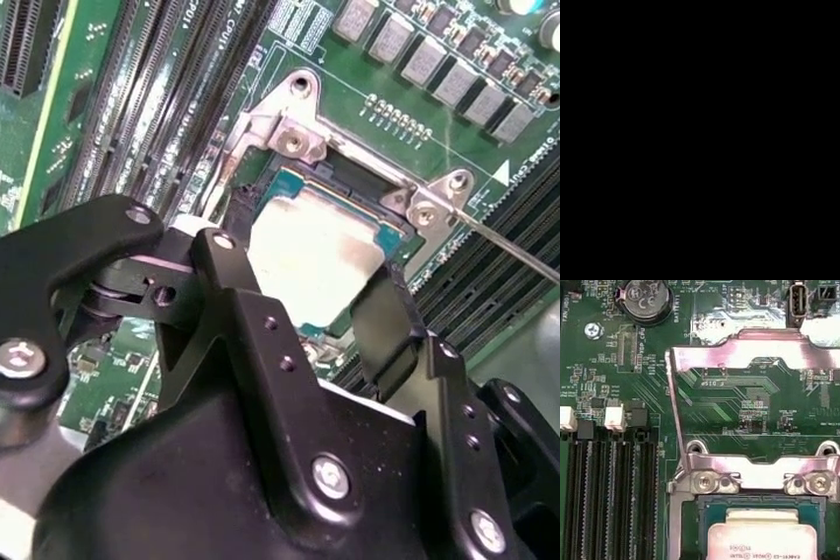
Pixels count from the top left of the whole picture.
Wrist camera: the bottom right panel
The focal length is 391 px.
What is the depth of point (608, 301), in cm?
17.5
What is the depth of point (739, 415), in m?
0.166
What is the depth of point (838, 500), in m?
0.157
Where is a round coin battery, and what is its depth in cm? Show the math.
Position in the image: (645, 296)
Opposite edges: (628, 280), (665, 317)
Apparent span = sqrt((665 - 628)^2 + (317 - 280)^2) = 52 px
Actual span ≈ 2.3 cm
Distance = focal length * actual span / apparent span = 391 * 2.3 / 52 = 17.3 cm
